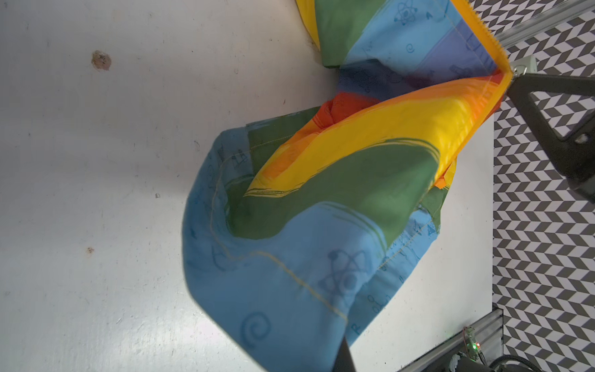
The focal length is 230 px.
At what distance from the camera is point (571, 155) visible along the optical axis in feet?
0.492

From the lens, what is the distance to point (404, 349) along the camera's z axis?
0.344 m

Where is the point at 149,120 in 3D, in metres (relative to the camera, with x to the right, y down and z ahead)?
(-0.119, -0.048, 0.196)

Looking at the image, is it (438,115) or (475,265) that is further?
(475,265)

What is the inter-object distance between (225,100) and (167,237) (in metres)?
0.128

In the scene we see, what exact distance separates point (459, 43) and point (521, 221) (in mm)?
624

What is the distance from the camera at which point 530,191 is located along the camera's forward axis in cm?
54.9

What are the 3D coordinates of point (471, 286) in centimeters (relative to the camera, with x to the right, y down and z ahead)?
(39.7, 21.4, 48.1)

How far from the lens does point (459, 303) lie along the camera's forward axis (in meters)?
0.447

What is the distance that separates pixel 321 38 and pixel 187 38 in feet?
0.439

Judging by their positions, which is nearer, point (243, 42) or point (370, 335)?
point (243, 42)

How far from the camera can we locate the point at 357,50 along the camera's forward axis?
236 mm

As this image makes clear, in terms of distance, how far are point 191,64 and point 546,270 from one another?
81.8cm

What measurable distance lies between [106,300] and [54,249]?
46mm

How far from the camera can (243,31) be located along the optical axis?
9.59 inches

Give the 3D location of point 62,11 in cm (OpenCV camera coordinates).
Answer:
(-15.6, -10.8, 17.2)

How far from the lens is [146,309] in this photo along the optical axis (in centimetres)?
18.2

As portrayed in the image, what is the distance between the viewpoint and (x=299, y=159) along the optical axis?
0.173 m

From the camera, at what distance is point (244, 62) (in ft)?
0.792

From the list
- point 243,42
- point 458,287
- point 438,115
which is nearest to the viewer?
point 438,115

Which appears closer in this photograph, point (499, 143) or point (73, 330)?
point (73, 330)

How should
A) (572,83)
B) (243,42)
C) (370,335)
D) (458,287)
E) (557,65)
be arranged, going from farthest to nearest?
(557,65), (458,287), (370,335), (243,42), (572,83)

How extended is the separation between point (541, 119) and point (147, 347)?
355 mm
